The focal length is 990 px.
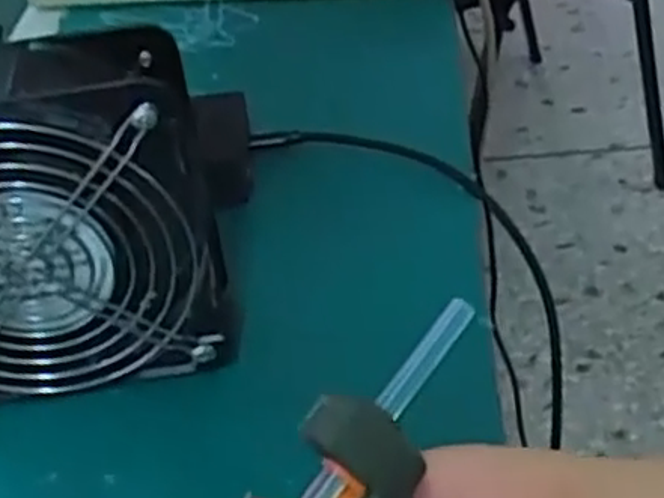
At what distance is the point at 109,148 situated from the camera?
0.358 m

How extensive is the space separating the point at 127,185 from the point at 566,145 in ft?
4.807

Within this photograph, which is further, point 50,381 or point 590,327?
point 590,327

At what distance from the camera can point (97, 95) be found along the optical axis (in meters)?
0.350

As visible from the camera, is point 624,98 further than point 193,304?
Yes

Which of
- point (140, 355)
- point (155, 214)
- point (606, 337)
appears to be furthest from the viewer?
point (606, 337)

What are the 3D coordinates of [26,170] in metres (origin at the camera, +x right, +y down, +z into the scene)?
(-0.113, -0.029, 0.359)

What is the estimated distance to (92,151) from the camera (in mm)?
358

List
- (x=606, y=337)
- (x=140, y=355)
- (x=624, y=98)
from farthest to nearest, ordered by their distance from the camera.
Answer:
(x=624, y=98)
(x=606, y=337)
(x=140, y=355)

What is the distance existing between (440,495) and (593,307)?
122.4 centimetres

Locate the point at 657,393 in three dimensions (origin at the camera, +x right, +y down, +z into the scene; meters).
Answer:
(0.432, 0.193, 1.342)

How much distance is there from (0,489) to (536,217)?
1309 millimetres

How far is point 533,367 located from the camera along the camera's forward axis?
1403 millimetres

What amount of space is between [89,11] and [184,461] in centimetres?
42.7

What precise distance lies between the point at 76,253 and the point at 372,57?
41.2 centimetres

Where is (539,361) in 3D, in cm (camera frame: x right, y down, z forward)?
(28.7, 15.7, 138.8)

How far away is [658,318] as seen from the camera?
1.445 m

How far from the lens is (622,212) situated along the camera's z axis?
1.618m

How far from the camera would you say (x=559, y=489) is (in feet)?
0.951

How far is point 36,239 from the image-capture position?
381mm

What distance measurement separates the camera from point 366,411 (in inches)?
11.00

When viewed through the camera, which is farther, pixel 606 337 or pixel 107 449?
pixel 606 337

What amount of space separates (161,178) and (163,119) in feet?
0.084
